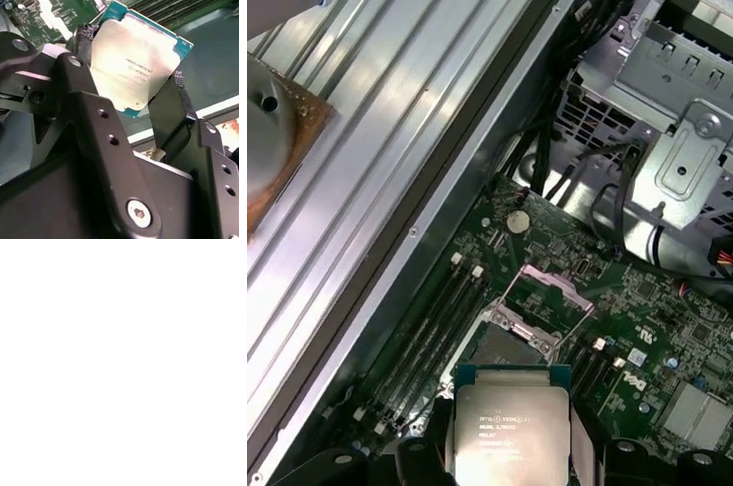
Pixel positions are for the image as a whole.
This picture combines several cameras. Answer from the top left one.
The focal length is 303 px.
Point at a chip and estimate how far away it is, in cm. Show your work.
Pixel: (137, 66)
Endpoints: (93, 39), (164, 82)
Span in the image = sqrt((164 - 93)^2 + (82 - 39)^2) = 83 px
Physical span: about 4.2 cm
Depth = focal length * physical span / span in the image = 303 * 4.2 / 83 = 15.3 cm
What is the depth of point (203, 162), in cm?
9.8
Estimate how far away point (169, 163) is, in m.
0.121
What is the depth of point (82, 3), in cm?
32.5
